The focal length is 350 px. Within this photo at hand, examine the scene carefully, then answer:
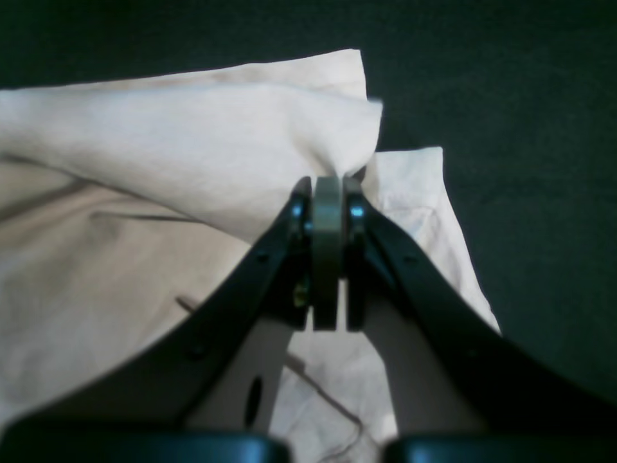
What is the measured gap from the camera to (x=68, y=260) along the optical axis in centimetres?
16.1

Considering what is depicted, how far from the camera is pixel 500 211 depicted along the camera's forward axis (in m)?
0.185

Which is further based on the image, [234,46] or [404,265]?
[234,46]

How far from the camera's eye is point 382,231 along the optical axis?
9.1cm

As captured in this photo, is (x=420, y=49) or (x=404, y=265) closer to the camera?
(x=404, y=265)

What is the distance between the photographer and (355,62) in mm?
173

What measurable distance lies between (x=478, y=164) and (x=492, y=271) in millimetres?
59

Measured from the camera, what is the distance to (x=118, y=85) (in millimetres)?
174

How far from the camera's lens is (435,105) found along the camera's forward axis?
0.180 metres

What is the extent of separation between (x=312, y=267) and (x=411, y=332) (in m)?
0.035

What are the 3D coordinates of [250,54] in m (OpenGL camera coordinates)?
(-0.028, 0.088, -0.177)

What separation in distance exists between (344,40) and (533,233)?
5.71 inches

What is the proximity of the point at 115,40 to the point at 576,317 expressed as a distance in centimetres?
28.5

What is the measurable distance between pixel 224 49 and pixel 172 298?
121 mm

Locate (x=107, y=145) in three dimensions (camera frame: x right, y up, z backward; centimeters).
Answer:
(-7.6, 3.3, -14.0)

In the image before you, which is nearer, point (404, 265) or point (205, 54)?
point (404, 265)

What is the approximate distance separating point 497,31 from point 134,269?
0.706ft

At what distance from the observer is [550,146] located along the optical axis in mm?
184

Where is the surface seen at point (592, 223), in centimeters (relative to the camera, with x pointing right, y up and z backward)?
(16.2, 0.5, -18.8)

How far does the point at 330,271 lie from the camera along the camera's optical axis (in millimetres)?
93

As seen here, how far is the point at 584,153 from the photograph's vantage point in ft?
0.606
